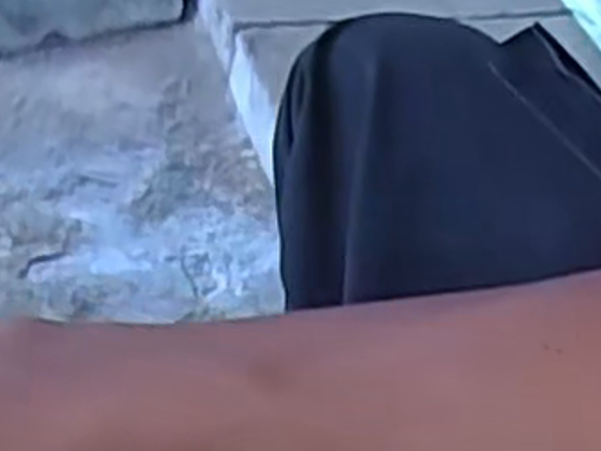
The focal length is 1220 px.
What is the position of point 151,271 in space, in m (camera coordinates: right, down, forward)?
(-0.106, 0.032, 0.863)

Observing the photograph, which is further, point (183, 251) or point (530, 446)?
point (183, 251)

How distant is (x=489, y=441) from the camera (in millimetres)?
350

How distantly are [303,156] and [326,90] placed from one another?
0.030m

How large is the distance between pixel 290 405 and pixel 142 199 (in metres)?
0.617

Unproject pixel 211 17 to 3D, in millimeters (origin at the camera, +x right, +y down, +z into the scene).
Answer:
(-76, -179, 1051)

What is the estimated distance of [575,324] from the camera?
0.347m

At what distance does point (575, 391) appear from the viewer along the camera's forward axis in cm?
34.8

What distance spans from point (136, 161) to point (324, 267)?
499mm

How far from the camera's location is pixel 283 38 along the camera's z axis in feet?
3.357

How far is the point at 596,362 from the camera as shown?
1.139 ft

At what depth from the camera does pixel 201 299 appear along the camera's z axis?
848 millimetres

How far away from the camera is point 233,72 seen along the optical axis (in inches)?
40.65

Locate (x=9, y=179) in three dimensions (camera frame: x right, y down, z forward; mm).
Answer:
(-226, -35, 946)

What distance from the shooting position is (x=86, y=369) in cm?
34.0

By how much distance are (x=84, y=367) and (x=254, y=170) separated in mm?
652

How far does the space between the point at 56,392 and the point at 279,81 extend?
2.174ft

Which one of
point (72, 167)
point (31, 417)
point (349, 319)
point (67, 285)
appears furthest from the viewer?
point (72, 167)

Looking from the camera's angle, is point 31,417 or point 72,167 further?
point 72,167

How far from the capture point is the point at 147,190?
0.953 m

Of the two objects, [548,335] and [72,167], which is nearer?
[548,335]

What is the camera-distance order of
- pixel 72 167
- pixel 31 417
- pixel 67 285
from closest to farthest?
1. pixel 31 417
2. pixel 67 285
3. pixel 72 167

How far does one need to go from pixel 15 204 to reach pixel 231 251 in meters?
0.170
